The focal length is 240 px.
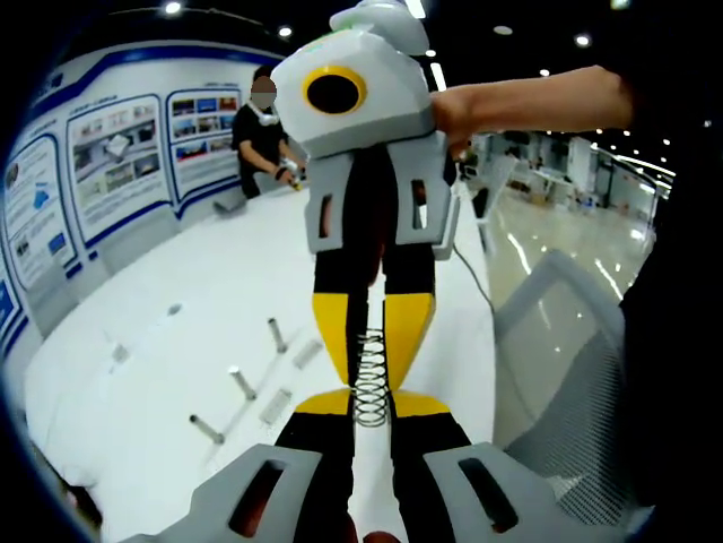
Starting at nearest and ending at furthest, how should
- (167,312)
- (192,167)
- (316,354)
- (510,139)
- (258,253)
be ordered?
(316,354)
(167,312)
(258,253)
(192,167)
(510,139)

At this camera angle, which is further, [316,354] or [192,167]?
[192,167]

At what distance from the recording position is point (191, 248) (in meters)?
0.67

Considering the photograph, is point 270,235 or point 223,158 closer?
point 270,235

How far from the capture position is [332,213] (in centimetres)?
12.0

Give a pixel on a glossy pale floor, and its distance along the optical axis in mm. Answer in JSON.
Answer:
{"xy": [541, 242], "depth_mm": 2451}

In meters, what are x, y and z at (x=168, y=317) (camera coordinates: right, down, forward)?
(-0.407, 0.083, 0.368)

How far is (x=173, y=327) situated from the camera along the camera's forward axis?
345 mm

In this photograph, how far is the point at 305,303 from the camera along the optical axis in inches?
16.34

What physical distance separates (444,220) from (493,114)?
0.13 m

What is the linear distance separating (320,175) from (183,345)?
0.38m

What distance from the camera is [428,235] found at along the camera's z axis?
0.10 m

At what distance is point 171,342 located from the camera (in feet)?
1.03

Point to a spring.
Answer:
[371,373]

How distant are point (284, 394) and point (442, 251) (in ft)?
0.85

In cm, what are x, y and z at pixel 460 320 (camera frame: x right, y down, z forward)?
(15.5, 7.1, 36.5)

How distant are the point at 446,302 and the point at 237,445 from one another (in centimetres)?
38.5

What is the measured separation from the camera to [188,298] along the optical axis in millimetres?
428

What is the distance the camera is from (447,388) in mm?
262
